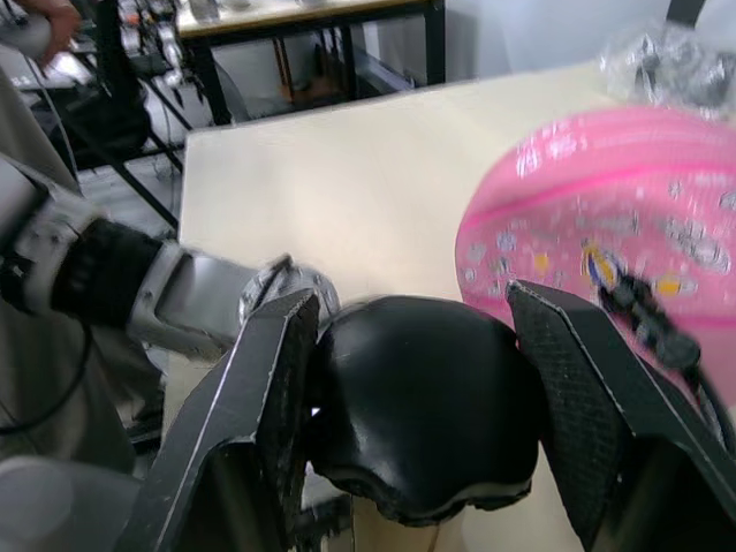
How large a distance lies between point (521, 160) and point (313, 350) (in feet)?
0.635

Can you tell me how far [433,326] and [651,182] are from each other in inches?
6.47

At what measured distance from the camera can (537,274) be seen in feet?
0.706

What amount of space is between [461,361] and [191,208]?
505 millimetres

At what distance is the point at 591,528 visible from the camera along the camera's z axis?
0.064m

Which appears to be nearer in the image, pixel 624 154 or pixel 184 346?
pixel 624 154

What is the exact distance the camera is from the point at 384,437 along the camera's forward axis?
0.230 ft

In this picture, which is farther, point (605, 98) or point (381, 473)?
point (605, 98)

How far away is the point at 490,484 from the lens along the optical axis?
0.228 ft

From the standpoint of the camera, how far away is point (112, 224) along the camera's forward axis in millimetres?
256

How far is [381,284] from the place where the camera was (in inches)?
15.24

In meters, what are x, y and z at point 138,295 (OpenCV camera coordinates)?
(-0.127, 0.011, 0.249)

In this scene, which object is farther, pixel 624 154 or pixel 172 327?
pixel 172 327

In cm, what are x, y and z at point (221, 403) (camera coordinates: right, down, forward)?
(-2.0, 1.7, 6.1)

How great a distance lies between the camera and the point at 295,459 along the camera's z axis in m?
0.072

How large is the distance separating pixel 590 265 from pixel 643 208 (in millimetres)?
33

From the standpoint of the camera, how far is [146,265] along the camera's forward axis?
0.253m
